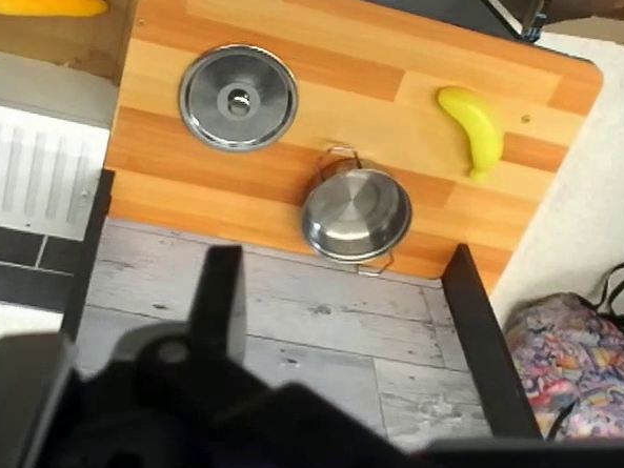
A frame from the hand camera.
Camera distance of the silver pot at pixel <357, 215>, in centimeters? About 71 centimeters from the camera.
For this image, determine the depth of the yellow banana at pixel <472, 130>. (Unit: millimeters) It's roughly 651 millimeters from the lens.
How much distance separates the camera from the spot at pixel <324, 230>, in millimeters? It's about 714 millimeters away.
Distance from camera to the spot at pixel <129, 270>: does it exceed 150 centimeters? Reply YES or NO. NO
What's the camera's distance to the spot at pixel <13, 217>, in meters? Somewhere near 0.70 meters.
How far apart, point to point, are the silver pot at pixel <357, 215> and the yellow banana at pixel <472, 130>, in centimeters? It comes to 13 centimeters.
